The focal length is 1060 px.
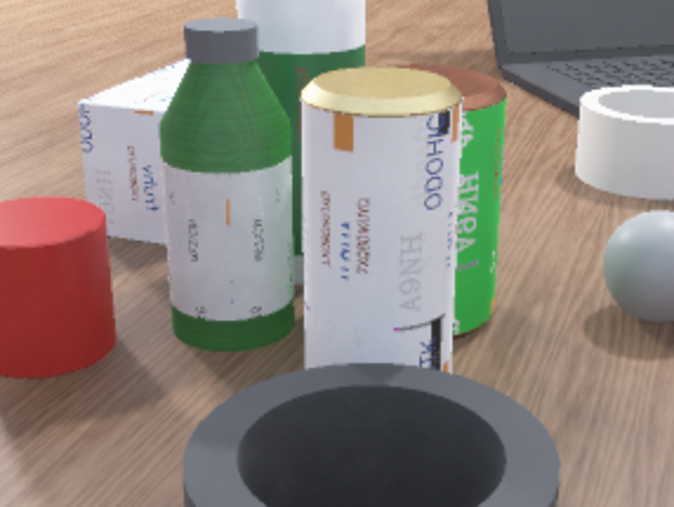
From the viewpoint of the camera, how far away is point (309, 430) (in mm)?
337

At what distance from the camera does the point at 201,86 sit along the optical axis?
43.0cm

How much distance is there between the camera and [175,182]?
1.446 feet

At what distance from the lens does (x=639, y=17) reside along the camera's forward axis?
0.987 metres

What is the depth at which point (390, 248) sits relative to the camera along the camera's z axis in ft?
1.121

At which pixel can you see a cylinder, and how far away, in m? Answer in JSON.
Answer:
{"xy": [36, 286], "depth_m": 0.425}

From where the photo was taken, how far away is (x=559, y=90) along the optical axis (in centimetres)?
85.6

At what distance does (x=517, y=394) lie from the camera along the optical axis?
425mm

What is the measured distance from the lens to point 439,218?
13.61 inches

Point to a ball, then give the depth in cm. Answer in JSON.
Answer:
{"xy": [658, 265], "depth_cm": 45.8}
